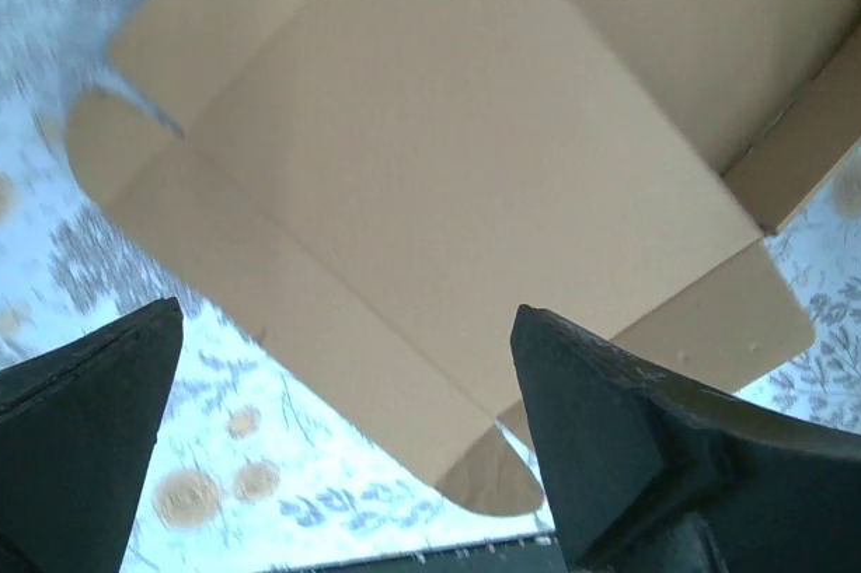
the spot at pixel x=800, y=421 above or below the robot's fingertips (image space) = below
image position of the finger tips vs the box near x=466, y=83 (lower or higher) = lower
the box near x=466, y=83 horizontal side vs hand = right
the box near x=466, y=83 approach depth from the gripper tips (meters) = 0.169
